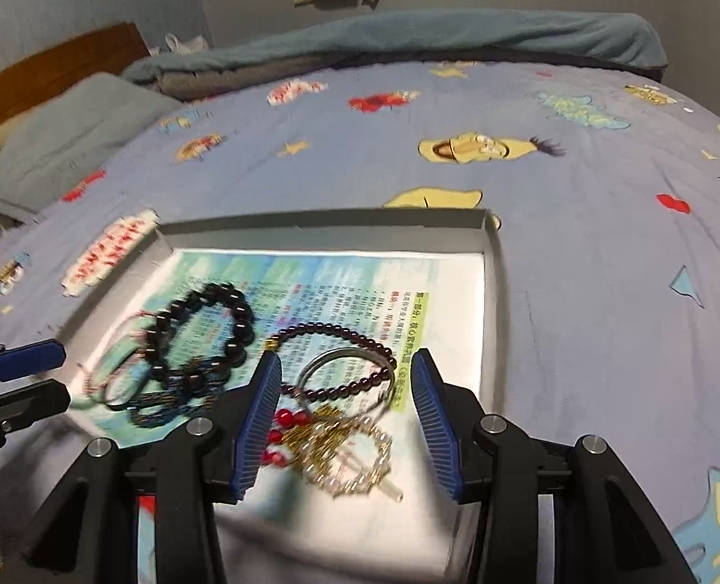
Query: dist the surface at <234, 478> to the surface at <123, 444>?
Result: Approximately 153 mm.
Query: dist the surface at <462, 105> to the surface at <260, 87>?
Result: Approximately 654 mm.
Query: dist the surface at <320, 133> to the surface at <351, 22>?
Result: Approximately 623 mm.
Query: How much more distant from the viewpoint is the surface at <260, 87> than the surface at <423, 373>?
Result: Approximately 733 mm.
